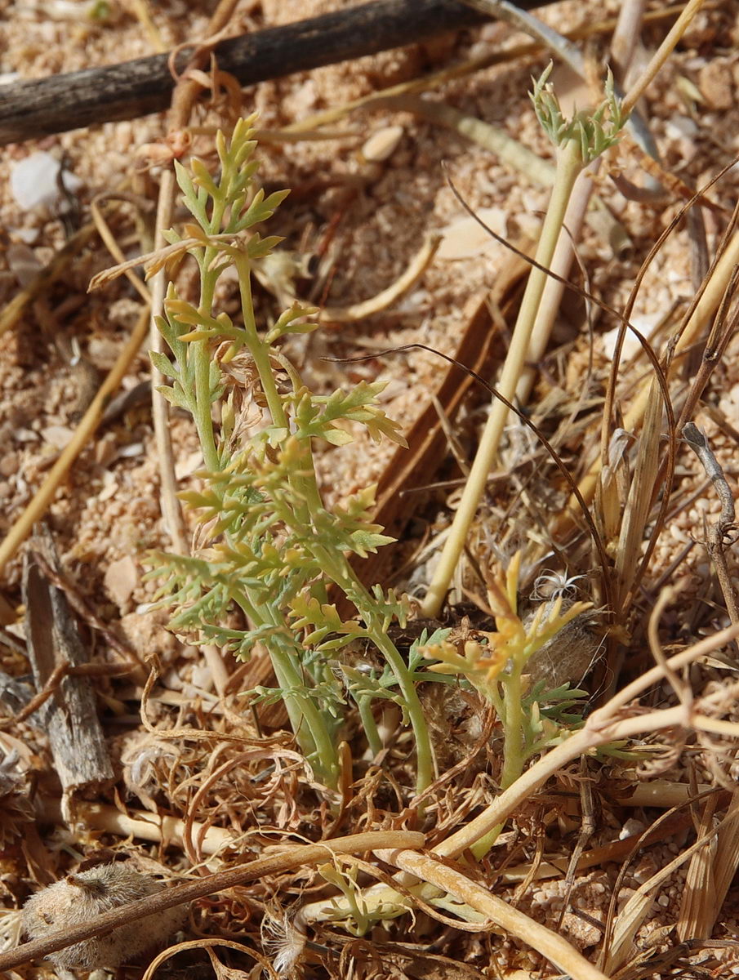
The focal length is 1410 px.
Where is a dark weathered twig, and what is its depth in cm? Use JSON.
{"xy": [57, 680], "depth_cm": 15.0}
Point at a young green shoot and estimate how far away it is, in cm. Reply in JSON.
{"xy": [268, 481], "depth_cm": 10.6}
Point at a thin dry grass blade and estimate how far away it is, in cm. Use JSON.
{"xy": [639, 499], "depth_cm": 13.4}
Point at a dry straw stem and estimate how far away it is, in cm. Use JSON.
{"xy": [505, 378], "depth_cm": 13.8}
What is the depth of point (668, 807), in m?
0.14
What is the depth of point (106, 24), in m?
0.19
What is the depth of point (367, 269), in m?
0.17
